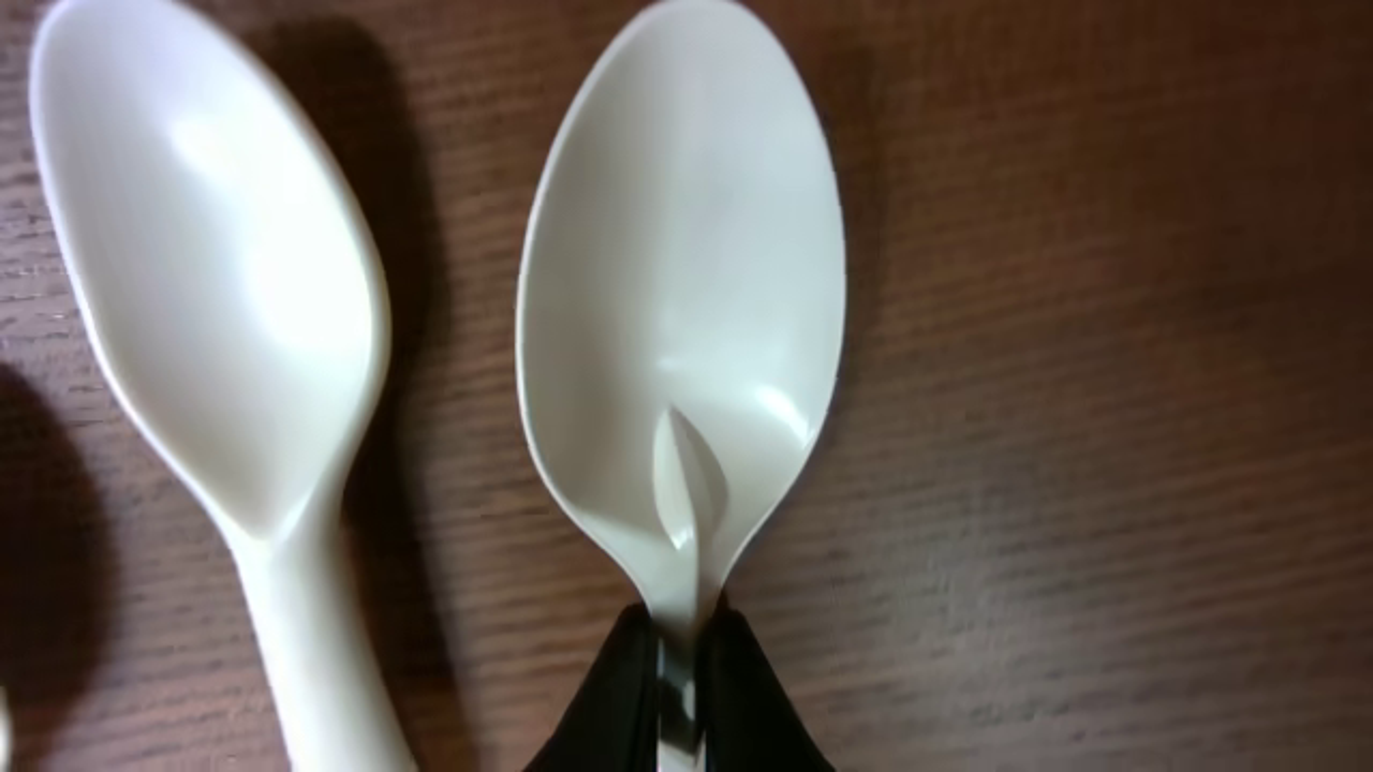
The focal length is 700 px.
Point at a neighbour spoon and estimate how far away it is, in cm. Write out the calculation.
Location: (204, 256)
Endpoints: (131, 419), (389, 338)
Size in pixels = √((389 - 131)² + (419 - 338)²) = 270 px
True size ≈ 3.1 cm
Depth = focal length × true size / size in pixels = 700 × 3.1 / 270 = 8.0 cm
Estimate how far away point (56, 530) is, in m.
0.090
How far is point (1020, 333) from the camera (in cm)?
9.1
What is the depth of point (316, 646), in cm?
8.8
